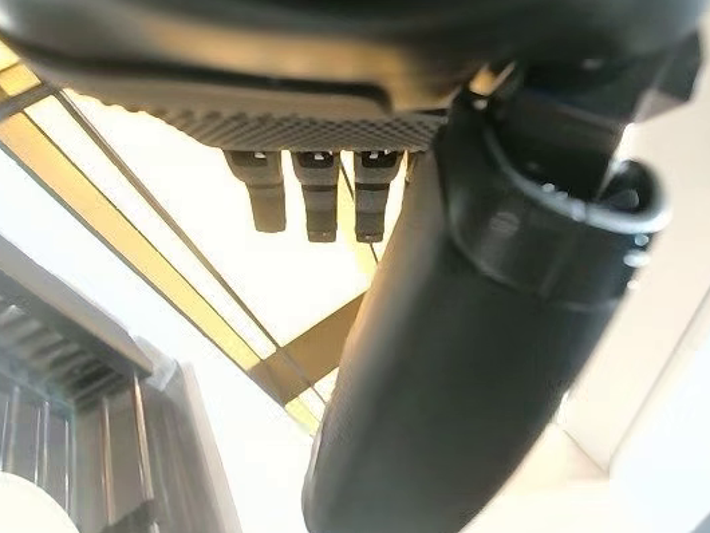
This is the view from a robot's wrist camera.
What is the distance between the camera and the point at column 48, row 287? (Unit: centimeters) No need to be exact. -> 37 centimeters
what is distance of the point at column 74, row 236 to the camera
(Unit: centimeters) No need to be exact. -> 42 centimeters
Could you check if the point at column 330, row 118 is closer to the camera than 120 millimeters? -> Yes
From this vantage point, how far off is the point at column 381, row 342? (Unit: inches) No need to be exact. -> 3 inches
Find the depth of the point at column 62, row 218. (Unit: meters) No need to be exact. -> 0.41 meters
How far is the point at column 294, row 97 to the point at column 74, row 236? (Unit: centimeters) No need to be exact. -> 45 centimeters
